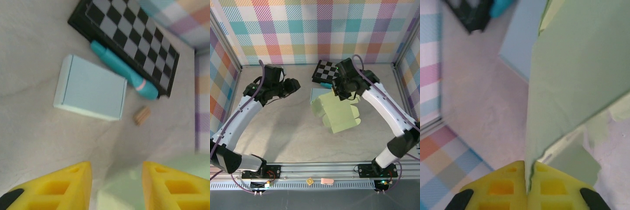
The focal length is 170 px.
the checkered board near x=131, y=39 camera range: 45 cm
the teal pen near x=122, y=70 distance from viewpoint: 44 cm
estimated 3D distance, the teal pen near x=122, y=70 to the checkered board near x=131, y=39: 9 cm
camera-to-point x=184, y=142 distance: 64 cm
